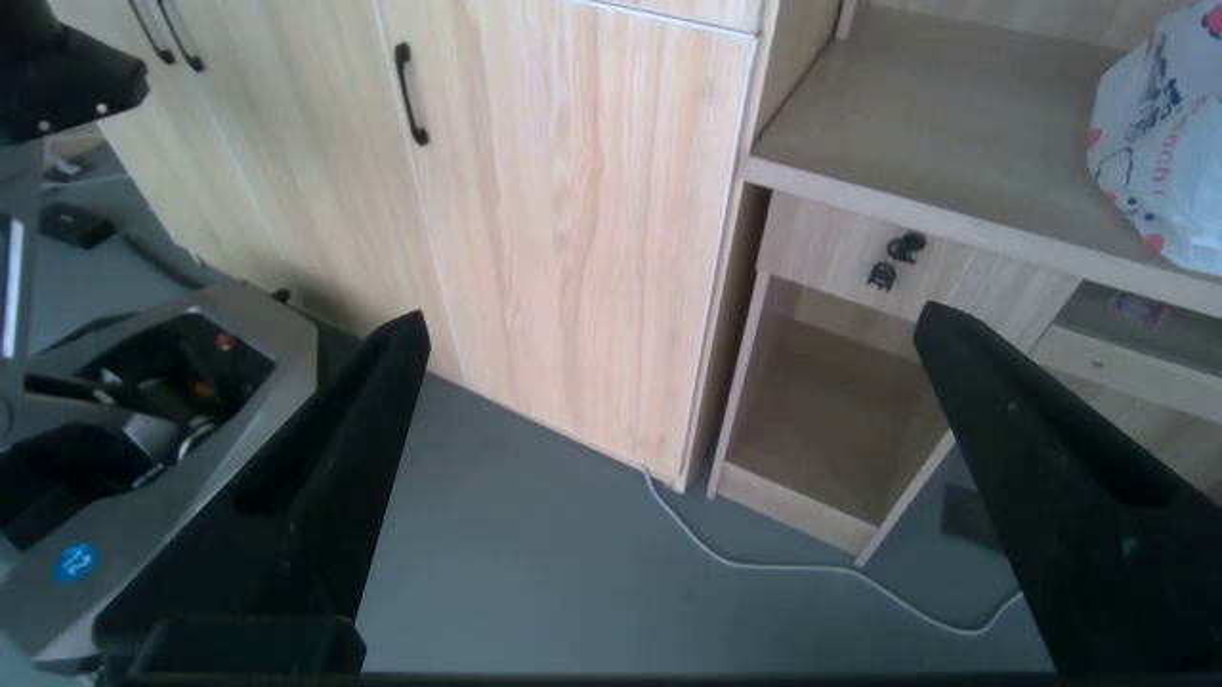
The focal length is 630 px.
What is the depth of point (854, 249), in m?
0.63
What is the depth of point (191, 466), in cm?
87.9
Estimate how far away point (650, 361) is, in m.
0.87
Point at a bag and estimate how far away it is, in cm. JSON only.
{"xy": [1156, 121], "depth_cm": 51.9}
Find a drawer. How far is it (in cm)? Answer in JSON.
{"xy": [825, 245], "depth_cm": 64.5}
